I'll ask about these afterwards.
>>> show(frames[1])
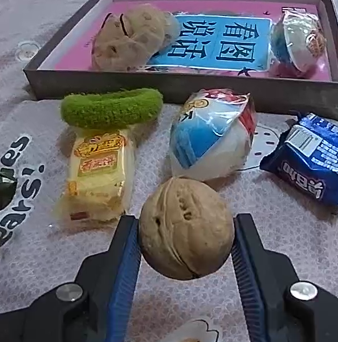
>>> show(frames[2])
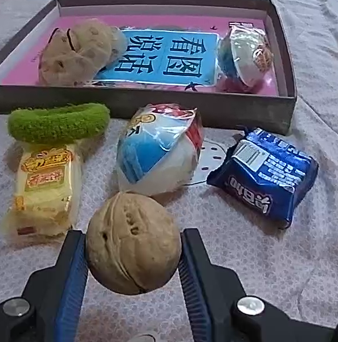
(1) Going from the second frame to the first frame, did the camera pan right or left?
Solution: left
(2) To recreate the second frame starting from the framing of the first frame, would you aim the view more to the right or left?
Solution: right
